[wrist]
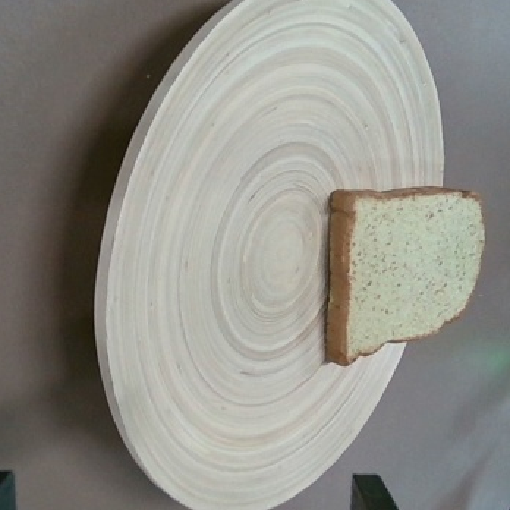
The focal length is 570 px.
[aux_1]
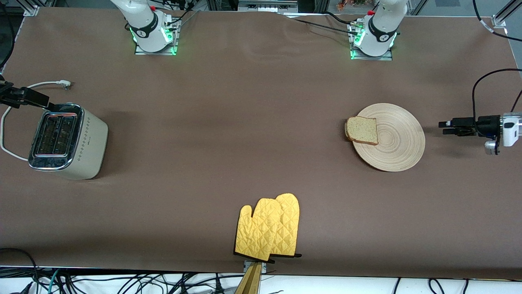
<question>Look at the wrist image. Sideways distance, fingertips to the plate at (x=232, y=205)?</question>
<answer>0.016 meters to the right</answer>
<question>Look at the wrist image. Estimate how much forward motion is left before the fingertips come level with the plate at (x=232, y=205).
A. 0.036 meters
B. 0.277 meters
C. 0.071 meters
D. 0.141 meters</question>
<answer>D.</answer>
